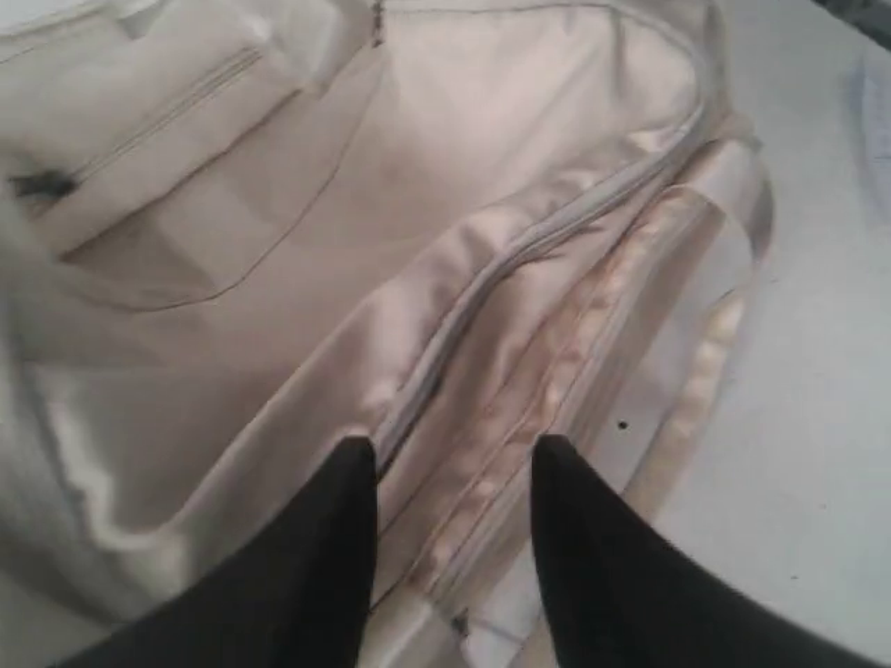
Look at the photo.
Give the distance from the end effector fingertips to the satiny strap handle located at column 707, row 365. Tell me briefly. Answer: Estimated at 32.0 centimeters.
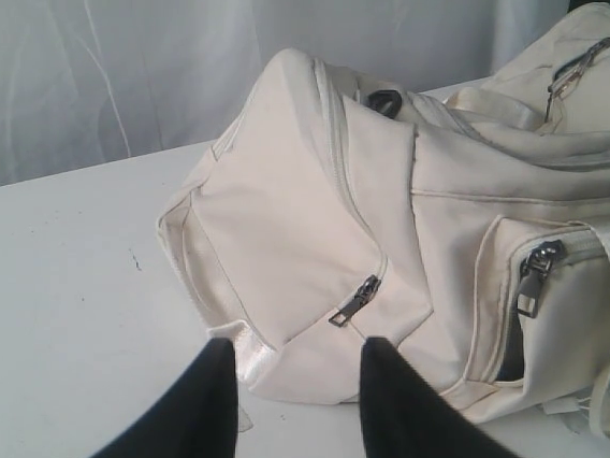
Give the distance from the end effector fingertips to the cream duffel bag located at column 302, row 203. Tell me briefly. Answer: Estimated at 22.0 centimeters.
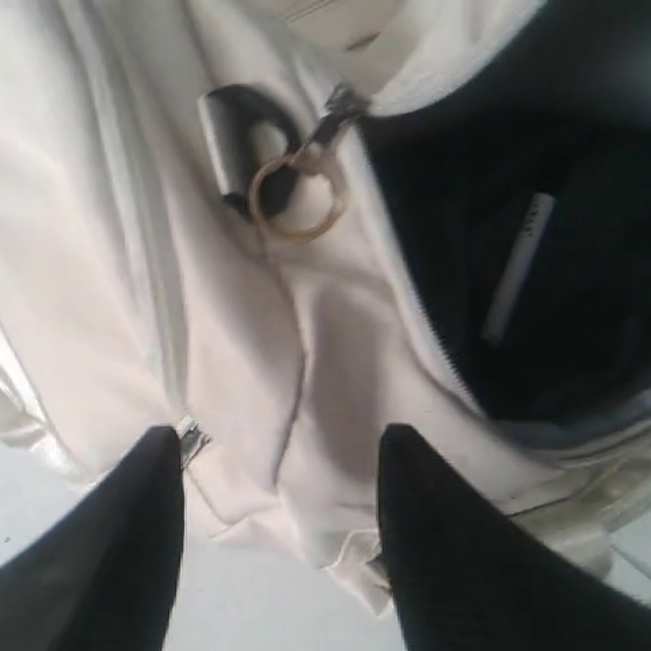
Give the distance from the end effector fingertips to the white marker. Tell me briefly. Answer: Estimated at 30.2 centimeters.
